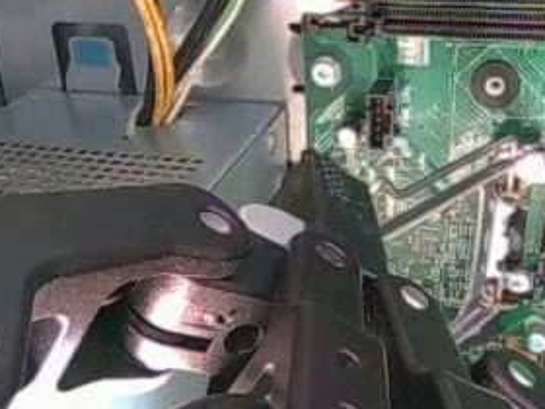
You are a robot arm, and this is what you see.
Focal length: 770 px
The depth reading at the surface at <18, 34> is 24.6 cm.
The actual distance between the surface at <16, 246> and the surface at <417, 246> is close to 15.0 cm.
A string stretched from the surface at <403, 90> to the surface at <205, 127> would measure 5.4 cm.
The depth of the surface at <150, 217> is 11.1 cm.
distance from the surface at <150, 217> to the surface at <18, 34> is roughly 15.9 cm
